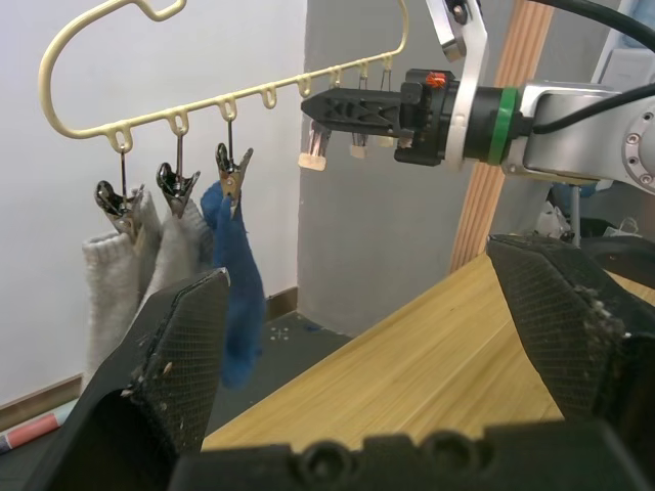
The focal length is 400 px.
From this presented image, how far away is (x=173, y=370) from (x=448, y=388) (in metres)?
0.366

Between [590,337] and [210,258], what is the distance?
0.795 feet

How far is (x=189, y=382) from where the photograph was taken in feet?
0.246

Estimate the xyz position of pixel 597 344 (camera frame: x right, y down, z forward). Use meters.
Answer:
(0.043, 0.015, 0.063)

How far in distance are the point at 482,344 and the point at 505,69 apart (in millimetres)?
318

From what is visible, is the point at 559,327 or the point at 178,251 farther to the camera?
the point at 178,251

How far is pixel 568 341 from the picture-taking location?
0.232 ft

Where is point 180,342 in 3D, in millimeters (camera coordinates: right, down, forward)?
(-27, 17, 72)

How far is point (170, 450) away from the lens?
0.066 metres

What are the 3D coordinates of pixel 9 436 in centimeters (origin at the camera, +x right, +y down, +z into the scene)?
(-73.4, 43.5, 91.2)

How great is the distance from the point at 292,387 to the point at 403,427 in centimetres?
10.4

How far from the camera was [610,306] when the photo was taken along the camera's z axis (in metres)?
0.064

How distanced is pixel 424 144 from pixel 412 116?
0.064 feet

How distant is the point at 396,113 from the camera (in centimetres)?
24.1

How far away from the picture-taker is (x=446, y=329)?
17.96 inches

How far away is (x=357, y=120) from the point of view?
25.1cm

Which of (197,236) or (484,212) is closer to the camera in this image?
(197,236)

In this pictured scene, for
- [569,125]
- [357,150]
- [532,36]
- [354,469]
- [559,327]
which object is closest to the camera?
[354,469]

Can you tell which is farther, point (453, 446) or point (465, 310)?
point (465, 310)

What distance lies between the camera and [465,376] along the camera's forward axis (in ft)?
1.313

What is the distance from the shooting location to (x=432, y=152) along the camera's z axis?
0.827 ft

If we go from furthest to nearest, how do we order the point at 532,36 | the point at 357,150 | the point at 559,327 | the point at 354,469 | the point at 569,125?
the point at 532,36 → the point at 357,150 → the point at 569,125 → the point at 559,327 → the point at 354,469

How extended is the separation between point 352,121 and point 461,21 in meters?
0.081
